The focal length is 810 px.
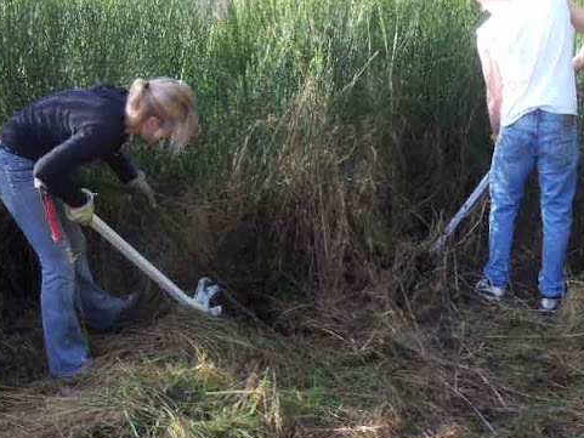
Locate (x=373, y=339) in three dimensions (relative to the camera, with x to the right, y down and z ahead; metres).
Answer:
(0.34, 0.50, 3.41)

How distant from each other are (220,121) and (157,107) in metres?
1.25

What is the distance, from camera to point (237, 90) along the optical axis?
4.04m

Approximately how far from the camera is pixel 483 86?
186 inches

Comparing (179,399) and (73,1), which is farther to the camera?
(73,1)

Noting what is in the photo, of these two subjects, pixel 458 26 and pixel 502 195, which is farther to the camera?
pixel 458 26

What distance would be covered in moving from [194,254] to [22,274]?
0.81m

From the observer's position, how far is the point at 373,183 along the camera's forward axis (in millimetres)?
3837

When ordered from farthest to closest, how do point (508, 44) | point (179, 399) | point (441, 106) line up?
point (441, 106)
point (508, 44)
point (179, 399)

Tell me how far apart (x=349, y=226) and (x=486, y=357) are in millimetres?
865

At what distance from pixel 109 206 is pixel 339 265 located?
3.66 ft

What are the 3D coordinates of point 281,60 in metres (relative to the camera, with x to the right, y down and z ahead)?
(-0.06, -0.78, 3.98)

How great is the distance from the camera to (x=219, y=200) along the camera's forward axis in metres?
3.80

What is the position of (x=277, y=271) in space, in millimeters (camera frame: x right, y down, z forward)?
(-73, 250, 3876)

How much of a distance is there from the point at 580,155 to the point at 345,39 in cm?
137

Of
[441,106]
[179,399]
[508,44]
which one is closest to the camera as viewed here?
[179,399]

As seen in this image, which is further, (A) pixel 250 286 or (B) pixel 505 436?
(A) pixel 250 286

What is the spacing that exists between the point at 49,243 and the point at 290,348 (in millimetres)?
1077

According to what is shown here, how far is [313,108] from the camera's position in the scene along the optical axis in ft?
12.5

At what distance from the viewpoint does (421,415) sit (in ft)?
9.60

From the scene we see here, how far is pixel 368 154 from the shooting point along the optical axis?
3.94 m

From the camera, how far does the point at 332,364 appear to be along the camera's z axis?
10.7ft

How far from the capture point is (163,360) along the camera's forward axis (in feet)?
10.2
